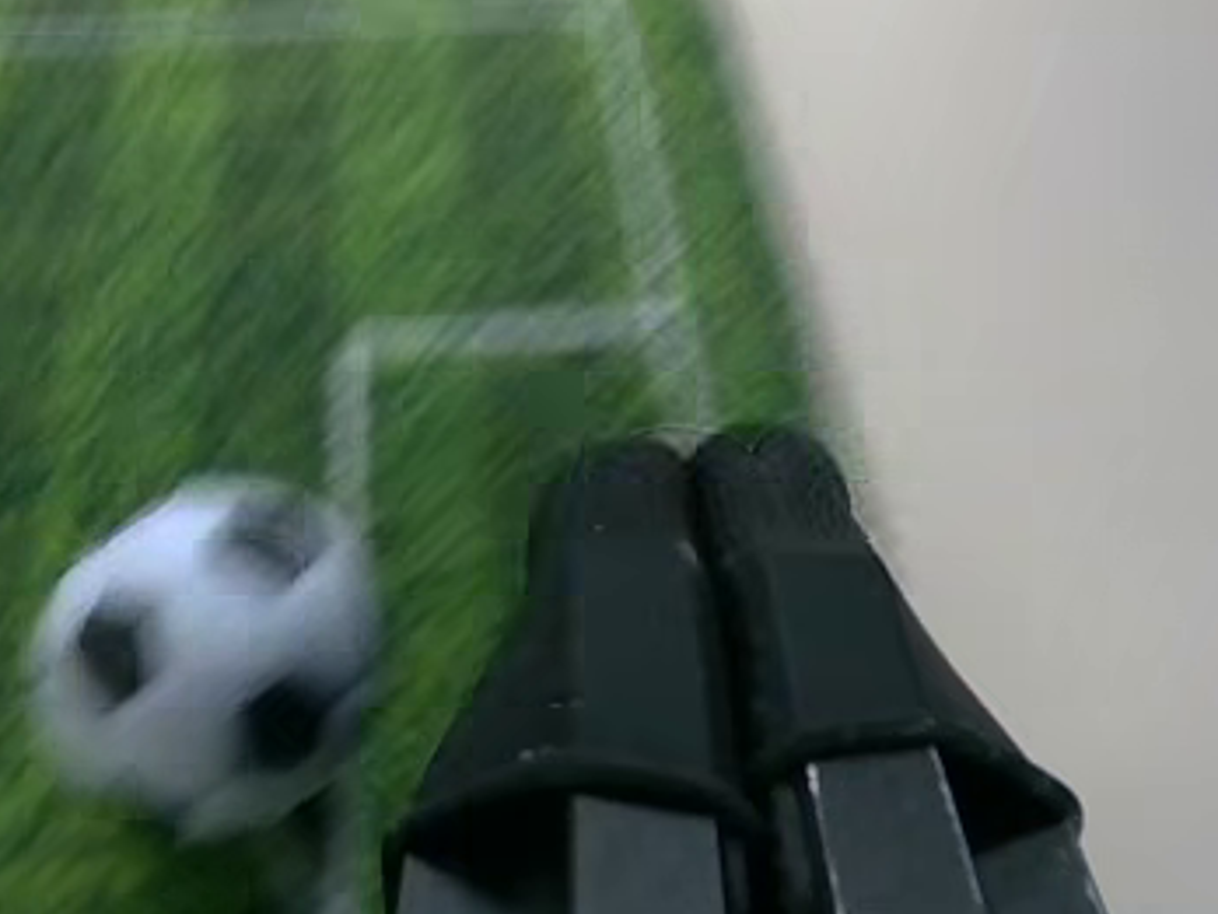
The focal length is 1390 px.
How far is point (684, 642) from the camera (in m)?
0.070
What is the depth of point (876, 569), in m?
0.076
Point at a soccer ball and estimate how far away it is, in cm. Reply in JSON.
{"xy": [208, 646], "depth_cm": 9.6}
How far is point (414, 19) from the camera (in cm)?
16.5
